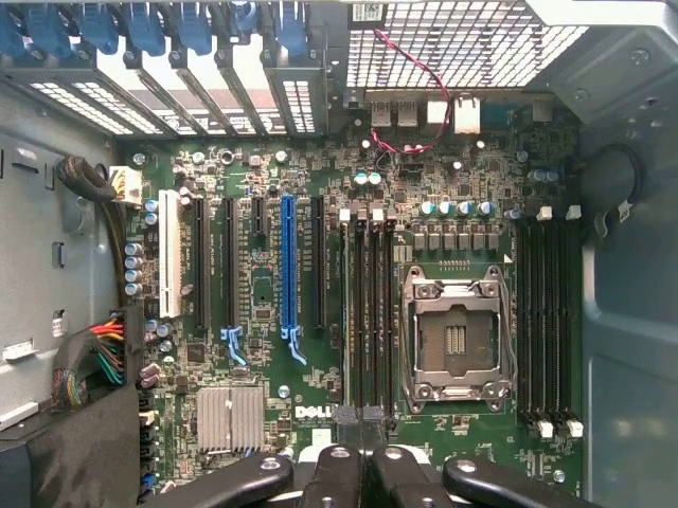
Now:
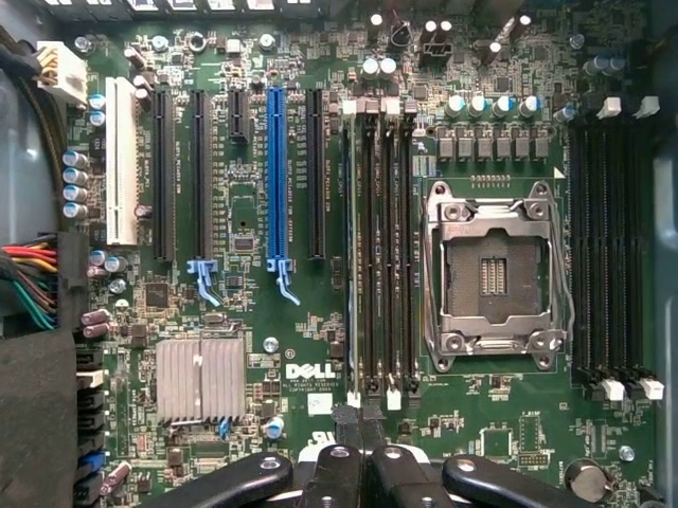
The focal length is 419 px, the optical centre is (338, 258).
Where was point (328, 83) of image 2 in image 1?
[329, 188]
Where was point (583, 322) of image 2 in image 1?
[524, 375]
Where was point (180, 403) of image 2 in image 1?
[215, 437]
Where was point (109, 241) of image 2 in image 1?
[162, 315]
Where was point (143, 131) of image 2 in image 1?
[185, 226]
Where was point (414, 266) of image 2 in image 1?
[394, 331]
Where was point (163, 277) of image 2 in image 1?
[201, 339]
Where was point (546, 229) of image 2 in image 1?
[496, 304]
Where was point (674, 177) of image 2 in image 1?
[595, 262]
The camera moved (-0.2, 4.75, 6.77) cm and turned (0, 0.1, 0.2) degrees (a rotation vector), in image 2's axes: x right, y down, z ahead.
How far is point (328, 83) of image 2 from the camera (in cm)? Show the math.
Same point in image 1: (329, 188)
Lens distortion: small
Without the rotation = (329, 188) rotated by (0, -0.1, -0.2) degrees = (328, 188)
Disparity in y = 188 - 83 = 105 px
Pixels from centre = 188 - 258 = -70 px
Depth = (focal length * move down - pixels from centre * move ahead) / disparity = (419 * 4.75 - (-70) * 6.77) / 105 = (1990.25 - (-473.9)) / 105 = 2464.15 / 105 = 23.5 cm
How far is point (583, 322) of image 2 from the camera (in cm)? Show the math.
Same point in image 1: (524, 375)
Lens distortion: small
Without the rotation = (524, 375) rotated by (0, -0.1, -0.2) degrees = (524, 374)
Disparity in x = 524 - 583 = -59 px
Pixels from centre = 524 - 338 = 186 px
Depth = (focal length * move right - pixels from centre * move ahead) / disparity = (419 * (-0.2) - 186 * 6.77) / (-59) = (-83.8 - 1259.22) / (-59) = -1343.02 / (-59) = 22.8 cm
